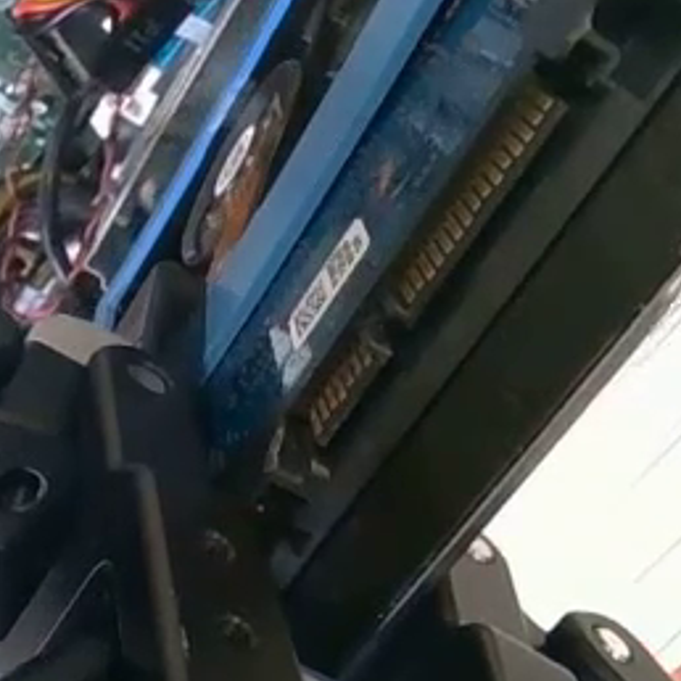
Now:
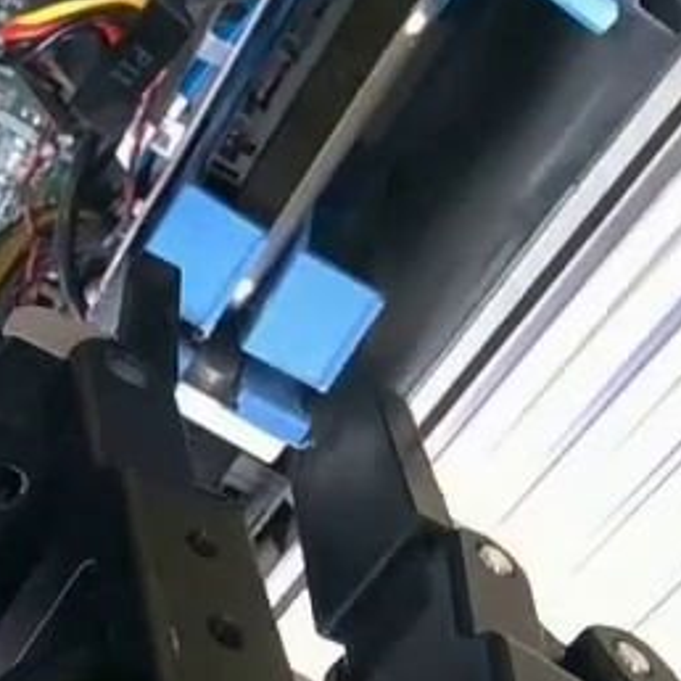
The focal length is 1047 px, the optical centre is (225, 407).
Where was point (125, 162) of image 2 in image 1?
[101, 129]
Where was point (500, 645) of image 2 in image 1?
on the gripper
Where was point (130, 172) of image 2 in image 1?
[107, 139]
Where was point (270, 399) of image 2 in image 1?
hidden
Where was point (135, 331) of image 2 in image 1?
moved
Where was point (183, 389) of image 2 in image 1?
hidden
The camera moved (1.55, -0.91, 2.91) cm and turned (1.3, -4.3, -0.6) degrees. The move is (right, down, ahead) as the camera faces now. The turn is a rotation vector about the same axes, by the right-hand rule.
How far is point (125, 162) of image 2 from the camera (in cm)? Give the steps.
Match in image 1: (101, 129)
Lens distortion: small
Corrected for the turn = (101, 129) rotated by (-1.3, 4.3, 0.6) degrees = (183, 155)
Parallax in x = 183 − 125 = 58 px
Pixels from centre = 183 − 225 = -42 px
Depth = (focal length × move right − pixels from centre × move ahead) / parallax = (1047 × 1.55 − (-42) × 2.91) / 58 = (1622.85 − (-122.22)) / 58 = 1745.07 / 58 = 30.1 cm
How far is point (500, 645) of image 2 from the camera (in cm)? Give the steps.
Match in image 1: it moves with the camera, so can't triangulate
Depth ≈ 9.9 cm
